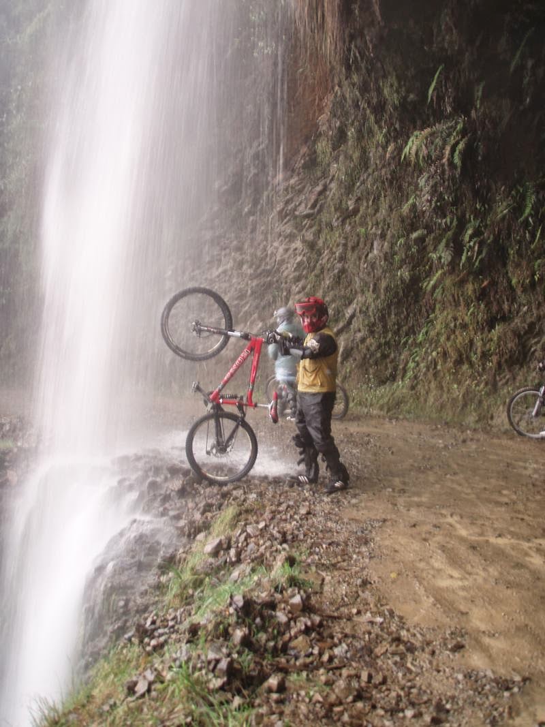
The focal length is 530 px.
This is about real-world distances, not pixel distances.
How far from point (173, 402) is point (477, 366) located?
6.97m

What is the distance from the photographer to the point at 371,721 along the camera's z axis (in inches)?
98.9

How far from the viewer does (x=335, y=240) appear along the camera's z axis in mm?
11859

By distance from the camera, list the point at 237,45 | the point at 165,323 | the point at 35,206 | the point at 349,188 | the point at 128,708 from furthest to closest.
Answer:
the point at 35,206 → the point at 237,45 → the point at 349,188 → the point at 165,323 → the point at 128,708

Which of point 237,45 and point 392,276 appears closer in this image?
point 392,276

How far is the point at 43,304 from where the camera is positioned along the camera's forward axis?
1747 cm

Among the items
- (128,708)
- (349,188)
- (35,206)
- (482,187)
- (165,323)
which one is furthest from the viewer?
(35,206)

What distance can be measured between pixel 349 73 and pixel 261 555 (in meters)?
10.4

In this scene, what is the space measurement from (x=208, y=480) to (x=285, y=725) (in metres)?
3.57

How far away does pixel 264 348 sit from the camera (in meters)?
12.5

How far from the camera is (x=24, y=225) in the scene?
61.2 feet

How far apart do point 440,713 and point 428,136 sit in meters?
9.30

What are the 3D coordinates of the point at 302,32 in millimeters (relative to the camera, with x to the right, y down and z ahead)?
(623, -6808, 10945)

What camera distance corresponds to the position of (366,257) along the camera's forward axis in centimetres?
1110

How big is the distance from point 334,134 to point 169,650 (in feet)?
37.4

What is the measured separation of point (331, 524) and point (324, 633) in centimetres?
158

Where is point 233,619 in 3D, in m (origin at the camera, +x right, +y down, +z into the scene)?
(-0.24, 1.58, 3.28)

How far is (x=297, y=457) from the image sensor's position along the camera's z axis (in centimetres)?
736

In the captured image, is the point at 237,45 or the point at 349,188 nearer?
the point at 349,188

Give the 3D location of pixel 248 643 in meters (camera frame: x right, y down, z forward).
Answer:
(-0.14, 1.62, 3.09)

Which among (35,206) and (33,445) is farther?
(35,206)

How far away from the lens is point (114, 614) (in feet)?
14.5

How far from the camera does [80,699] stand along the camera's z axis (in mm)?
3494
